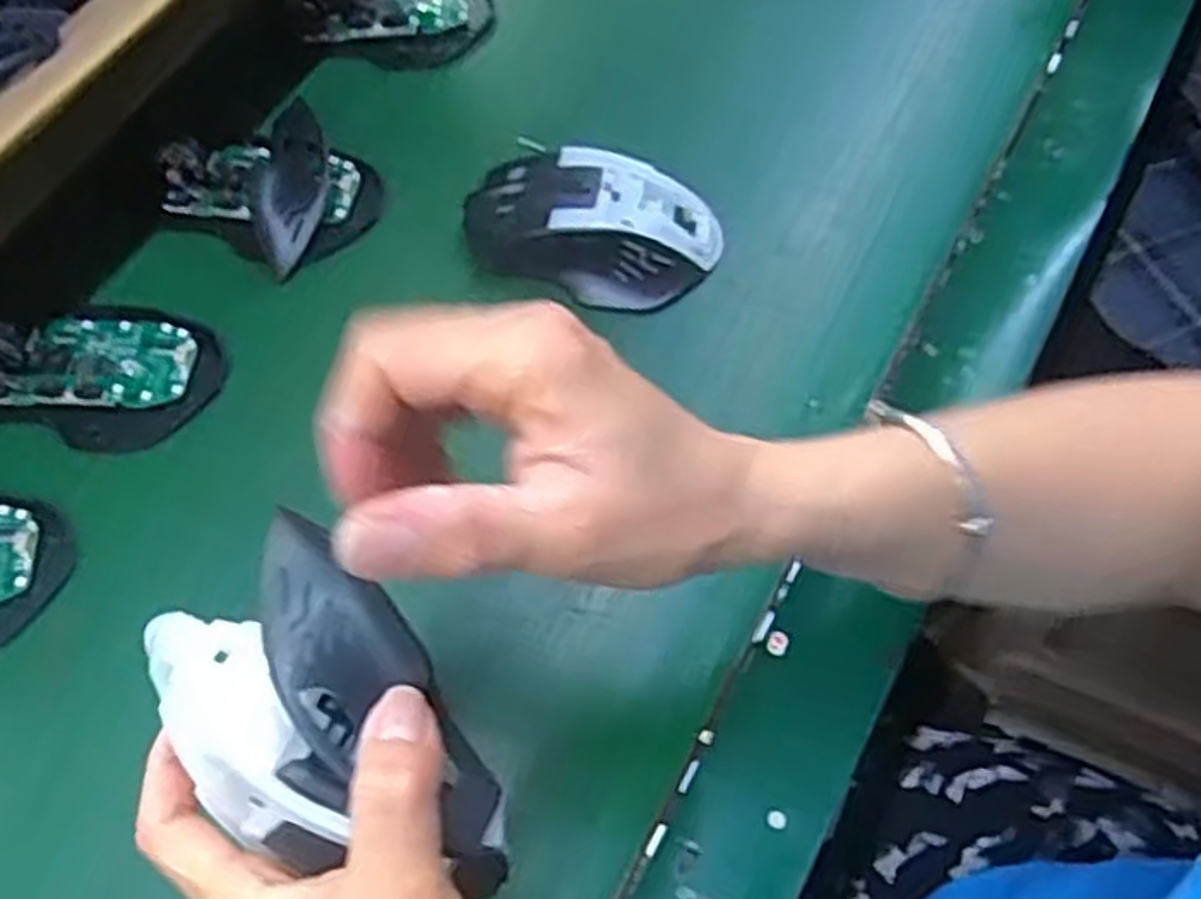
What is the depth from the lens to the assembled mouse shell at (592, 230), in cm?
48.5
